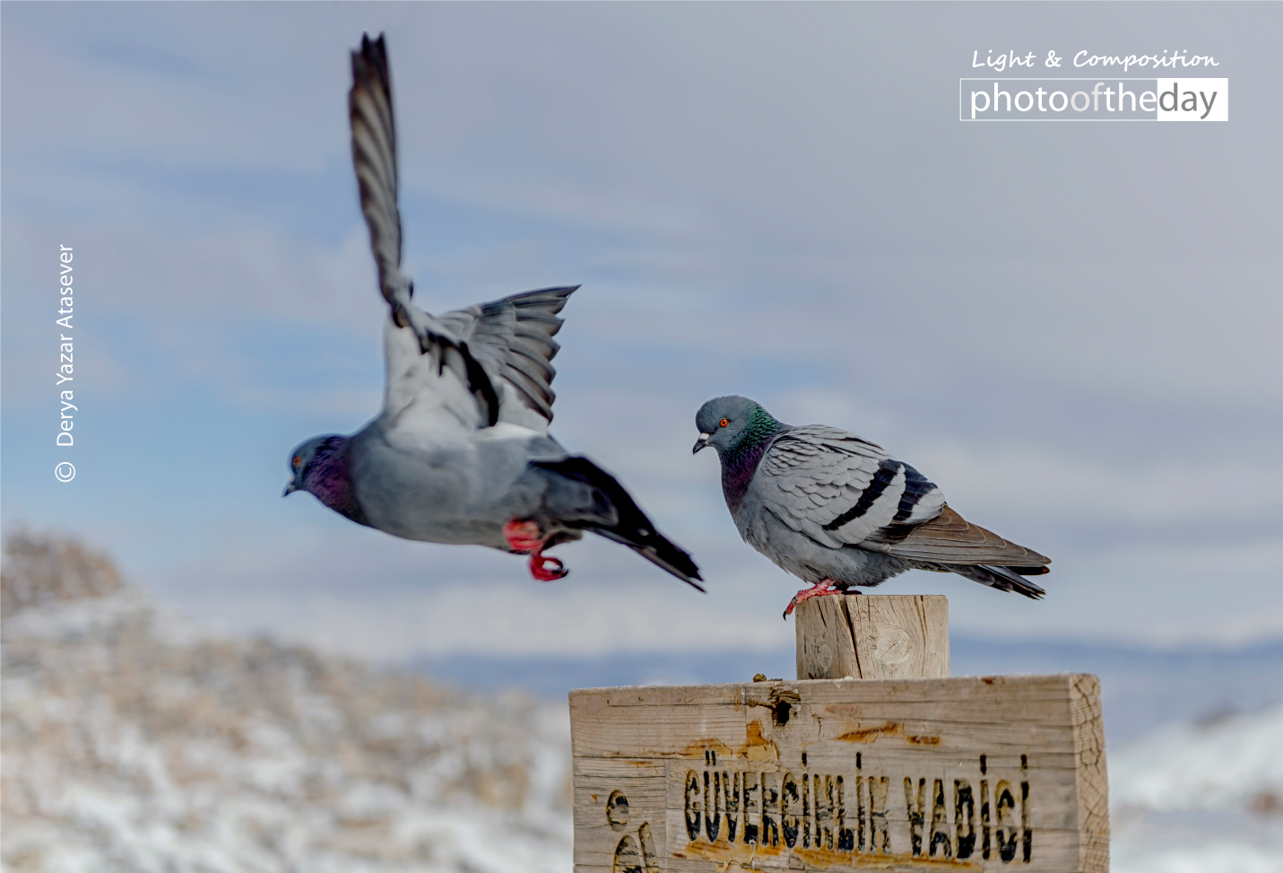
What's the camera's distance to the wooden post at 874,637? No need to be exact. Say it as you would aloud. one hundred twenty-five centimetres
